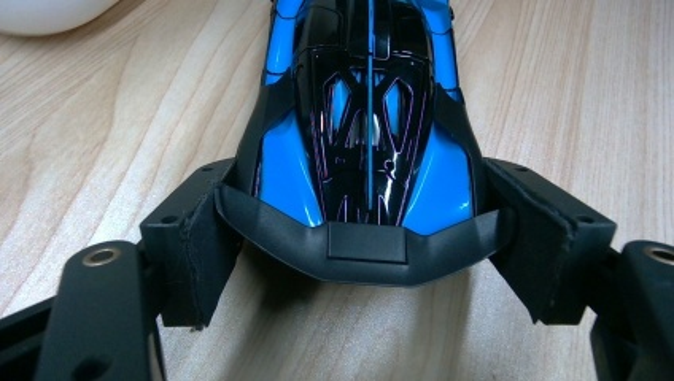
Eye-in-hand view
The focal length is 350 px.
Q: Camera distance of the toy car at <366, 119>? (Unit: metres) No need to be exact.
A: around 0.08 metres
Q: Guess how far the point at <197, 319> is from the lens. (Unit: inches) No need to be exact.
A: around 3 inches
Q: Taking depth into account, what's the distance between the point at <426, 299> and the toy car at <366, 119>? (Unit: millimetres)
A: around 57 millimetres
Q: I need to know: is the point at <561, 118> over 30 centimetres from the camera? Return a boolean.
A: false
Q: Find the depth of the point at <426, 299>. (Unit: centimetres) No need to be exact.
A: around 10 centimetres
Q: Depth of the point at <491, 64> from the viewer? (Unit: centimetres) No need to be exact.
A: around 15 centimetres
